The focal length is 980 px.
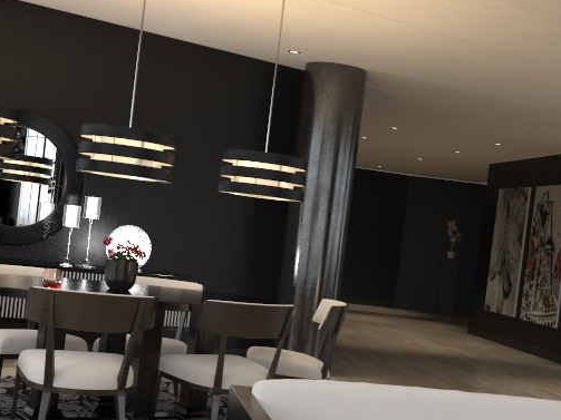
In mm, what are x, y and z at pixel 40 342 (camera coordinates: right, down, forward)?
(-1313, 736, 5566)

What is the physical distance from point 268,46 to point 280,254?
197 cm

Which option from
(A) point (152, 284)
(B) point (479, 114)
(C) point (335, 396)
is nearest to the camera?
(C) point (335, 396)

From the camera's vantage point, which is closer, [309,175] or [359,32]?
[359,32]

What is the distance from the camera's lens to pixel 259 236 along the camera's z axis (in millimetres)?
9050

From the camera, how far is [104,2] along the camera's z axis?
7.54 m

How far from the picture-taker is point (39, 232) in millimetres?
7999

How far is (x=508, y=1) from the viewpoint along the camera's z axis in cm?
584

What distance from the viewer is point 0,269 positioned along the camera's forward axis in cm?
625

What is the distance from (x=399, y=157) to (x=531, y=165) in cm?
308

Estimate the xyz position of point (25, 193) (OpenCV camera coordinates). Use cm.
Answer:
(-197, -12, 794)

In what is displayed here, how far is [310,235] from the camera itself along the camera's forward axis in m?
8.60

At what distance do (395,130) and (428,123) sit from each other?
1.23 metres

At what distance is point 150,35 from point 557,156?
22.0 feet

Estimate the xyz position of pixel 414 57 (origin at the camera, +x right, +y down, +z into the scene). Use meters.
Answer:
(1.07, -1.22, 7.90)

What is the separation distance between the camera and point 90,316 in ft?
16.1

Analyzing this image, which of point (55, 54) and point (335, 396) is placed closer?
point (335, 396)

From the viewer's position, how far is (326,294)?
28.3 feet

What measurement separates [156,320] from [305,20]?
266 cm

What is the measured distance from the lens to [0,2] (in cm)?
782

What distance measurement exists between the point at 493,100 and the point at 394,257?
1069 cm

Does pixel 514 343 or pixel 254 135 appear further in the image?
pixel 514 343

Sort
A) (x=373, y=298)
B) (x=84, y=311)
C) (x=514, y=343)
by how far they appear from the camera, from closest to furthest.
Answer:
1. (x=84, y=311)
2. (x=514, y=343)
3. (x=373, y=298)
